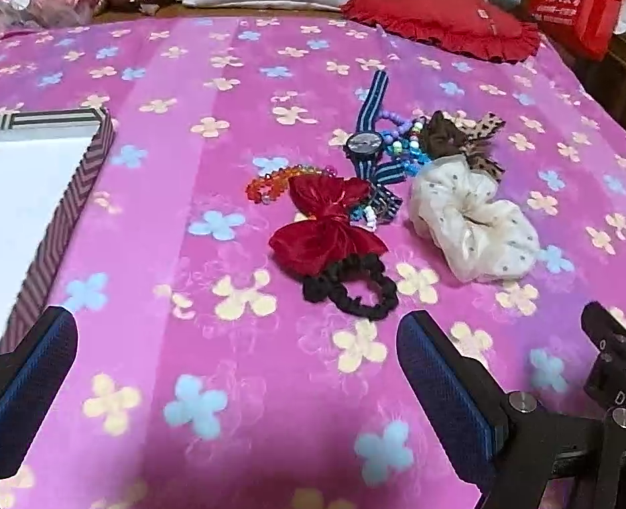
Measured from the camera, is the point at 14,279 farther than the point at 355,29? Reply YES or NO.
NO
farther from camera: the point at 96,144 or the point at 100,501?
the point at 96,144
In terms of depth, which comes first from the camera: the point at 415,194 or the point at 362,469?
the point at 362,469
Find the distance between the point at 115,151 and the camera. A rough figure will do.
38 centimetres
